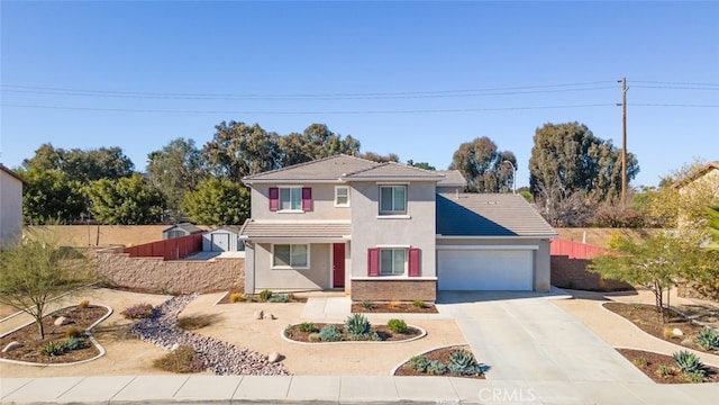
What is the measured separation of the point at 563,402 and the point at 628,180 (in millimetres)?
49022

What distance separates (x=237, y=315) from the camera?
1566cm

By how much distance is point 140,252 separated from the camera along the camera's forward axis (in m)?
22.4

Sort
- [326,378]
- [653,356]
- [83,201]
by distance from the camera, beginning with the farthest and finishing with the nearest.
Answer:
1. [83,201]
2. [653,356]
3. [326,378]

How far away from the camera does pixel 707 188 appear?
53.1 ft

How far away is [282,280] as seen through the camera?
64.5 feet

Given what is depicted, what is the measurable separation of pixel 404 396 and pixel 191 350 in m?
6.32

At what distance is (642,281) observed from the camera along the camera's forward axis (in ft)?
48.4

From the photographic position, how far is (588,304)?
17.5m

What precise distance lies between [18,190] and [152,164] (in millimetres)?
28720

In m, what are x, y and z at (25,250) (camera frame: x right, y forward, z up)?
(-10.39, 12.67, -1.48)

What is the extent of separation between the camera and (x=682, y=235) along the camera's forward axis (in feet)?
50.6

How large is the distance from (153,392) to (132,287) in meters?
12.6

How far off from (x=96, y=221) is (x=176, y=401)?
1507 inches

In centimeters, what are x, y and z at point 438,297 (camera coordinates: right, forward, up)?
(355, 1827, -425)

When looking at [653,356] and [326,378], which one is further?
[653,356]

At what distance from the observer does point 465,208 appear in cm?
2158

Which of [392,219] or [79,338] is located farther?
[392,219]

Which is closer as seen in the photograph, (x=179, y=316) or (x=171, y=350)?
(x=171, y=350)

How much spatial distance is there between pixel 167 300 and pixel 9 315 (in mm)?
5468

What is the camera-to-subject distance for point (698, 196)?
52.6ft

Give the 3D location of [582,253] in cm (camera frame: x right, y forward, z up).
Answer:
(1268, 2319, -291)

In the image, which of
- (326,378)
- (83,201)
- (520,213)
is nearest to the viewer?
(326,378)
